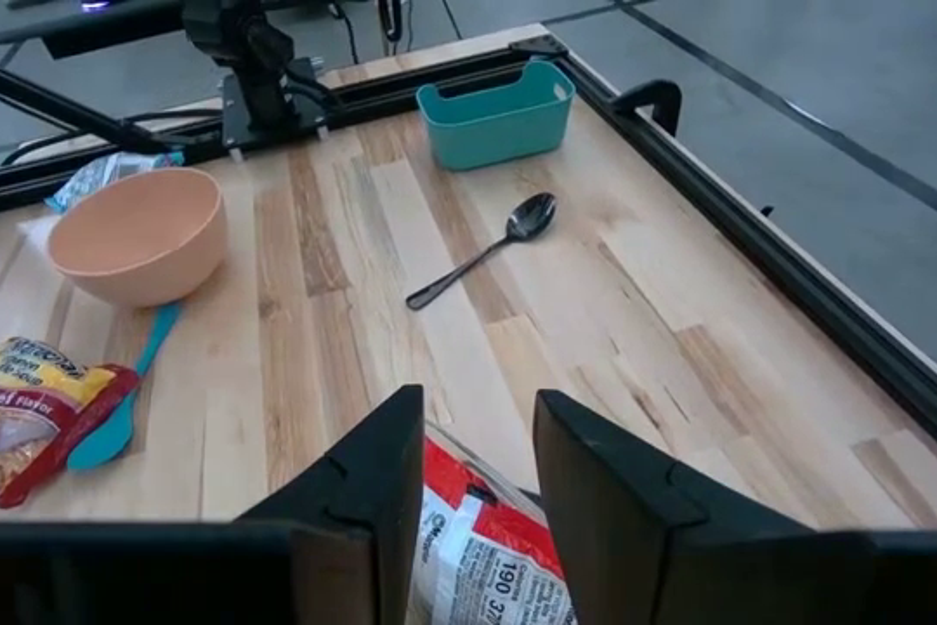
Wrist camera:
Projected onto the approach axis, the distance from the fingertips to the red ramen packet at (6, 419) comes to 232 millimetres.
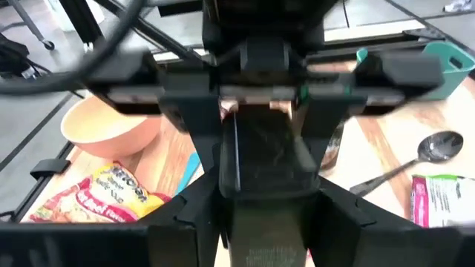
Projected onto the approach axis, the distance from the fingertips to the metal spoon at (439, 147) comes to 185 millimetres.
